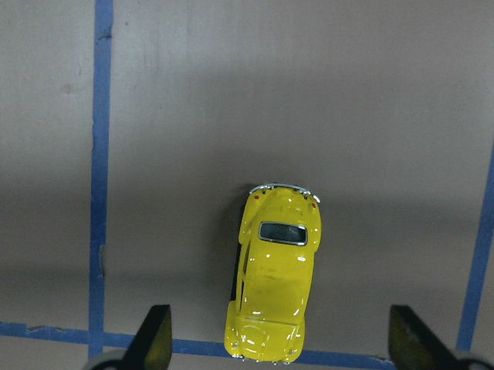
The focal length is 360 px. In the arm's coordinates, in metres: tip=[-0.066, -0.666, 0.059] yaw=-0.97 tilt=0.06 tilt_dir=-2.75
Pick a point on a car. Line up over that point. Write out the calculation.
Car: pixel (280, 225)
Spot straight below the gripper: (273, 287)
Error right in the image ~ 0.004 m
Error up in the image ~ 0.032 m
Image right, in the arm's axes = (cos(yaw), sin(yaw)) = (cos(-0.97), sin(-0.97)) = (0.565, -0.825)
Image up, in the arm's axes = (-sin(yaw), cos(yaw)) = (0.825, 0.565)
Move = error right * image right + error up * image up = 0.004 * (0.565, -0.825) + 0.032 * (0.825, 0.565) = (0.029, 0.015) m
New position = tip + move = (-0.066, -0.666) + (0.029, 0.015) = (-0.037, -0.651) m
Distance to move = sqrt(0.029**2 + 0.015**2) = 0.033 m
Lined up before moving (within 0.02 m)? 0.033 >= 0.02, so no
